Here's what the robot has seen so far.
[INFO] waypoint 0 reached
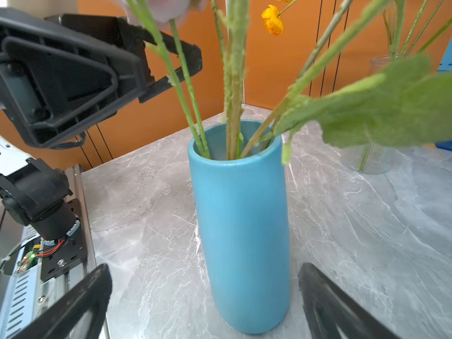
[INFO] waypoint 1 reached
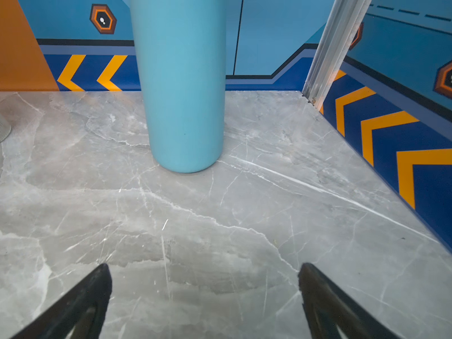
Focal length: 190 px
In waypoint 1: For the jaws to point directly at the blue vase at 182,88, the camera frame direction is up.
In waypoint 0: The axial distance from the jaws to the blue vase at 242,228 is 0.042m.
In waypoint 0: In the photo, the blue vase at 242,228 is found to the right of the gripper.
